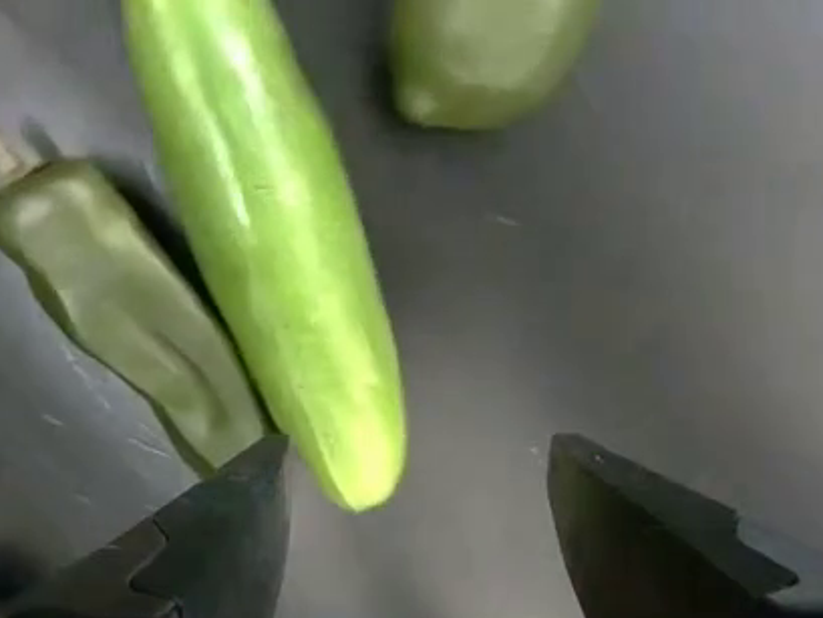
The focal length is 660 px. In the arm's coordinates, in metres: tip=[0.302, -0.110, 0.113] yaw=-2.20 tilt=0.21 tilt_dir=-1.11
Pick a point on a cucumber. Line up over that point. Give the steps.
Cucumber: pixel (250, 162)
Going straight down, the gripper lands at: (380, 365)
Gap right in the picture ≈ -0.037 m
Gap up in the picture ≈ 0.057 m
Picture right, in the arm's axes = (cos(yaw), sin(yaw)) = (cos(-2.20), sin(-2.20)) = (-0.589, -0.808)
Picture up, in the arm's axes = (-sin(yaw), cos(yaw)) = (0.808, -0.589)
Move = gap right × picture right + gap up × picture up = -0.037 × (-0.589, -0.808) + 0.057 × (0.808, -0.589) = (0.068, -0.004) m
Target = tip + move = (0.302, -0.110) + (0.068, -0.004) = (0.370, -0.114) m
Length of the move = √(0.068² + (-0.004)²) = 0.068 m
Lined up before moving (within 0.02 m)? 0.068 ≥ 0.02, so no
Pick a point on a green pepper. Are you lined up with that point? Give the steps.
Green pepper: pixel (117, 298)
Going straight down, the gripper lands at: (380, 365)
Gap right in the picture ≈ -0.075 m
Gap up in the picture ≈ 0.021 m
Picture right, in the arm's axes = (cos(yaw), sin(yaw)) = (cos(-2.20), sin(-2.20)) = (-0.589, -0.808)
Picture up, in the arm's axes = (-sin(yaw), cos(yaw)) = (0.808, -0.589)
Move = gap right × picture right + gap up × picture up = -0.075 × (-0.589, -0.808) + 0.021 × (0.808, -0.589) = (0.061, 0.048) m
Target = tip + move = (0.302, -0.110) + (0.061, 0.048) = (0.363, -0.062) m
Length of the move = √(0.061² + 0.048²) = 0.078 m
Lined up (within 0.02 m)? 0.078 ≥ 0.02, so no
